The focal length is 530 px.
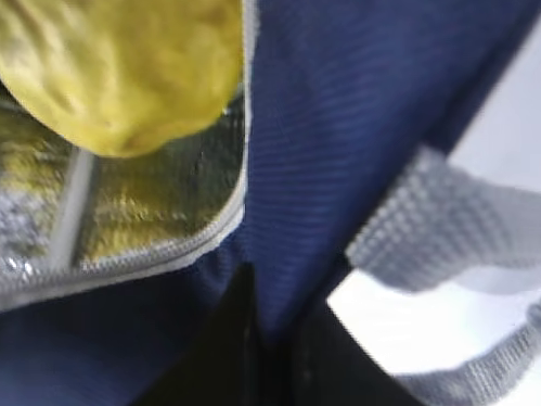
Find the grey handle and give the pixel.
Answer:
[489,226]

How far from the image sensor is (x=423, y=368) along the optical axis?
0.246m

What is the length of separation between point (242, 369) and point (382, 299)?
180mm

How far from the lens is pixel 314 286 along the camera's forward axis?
0.305 ft

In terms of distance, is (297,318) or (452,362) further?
(452,362)

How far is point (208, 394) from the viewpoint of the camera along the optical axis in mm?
71

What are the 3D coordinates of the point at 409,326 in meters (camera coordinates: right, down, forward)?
(0.063, 0.056, 0.245)

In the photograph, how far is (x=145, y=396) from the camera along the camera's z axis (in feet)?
0.231

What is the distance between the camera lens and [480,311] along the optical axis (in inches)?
8.93

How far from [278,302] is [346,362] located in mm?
19

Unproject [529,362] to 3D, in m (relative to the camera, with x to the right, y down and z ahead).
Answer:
(0.105, 0.064, 0.220)

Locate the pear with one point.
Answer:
(131, 40)

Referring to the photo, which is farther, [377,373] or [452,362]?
[452,362]

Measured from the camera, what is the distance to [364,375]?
0.249ft

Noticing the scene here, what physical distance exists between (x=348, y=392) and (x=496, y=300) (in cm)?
17.3

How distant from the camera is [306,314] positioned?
92 millimetres

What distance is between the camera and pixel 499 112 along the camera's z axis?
210 mm

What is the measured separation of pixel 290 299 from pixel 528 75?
0.514ft
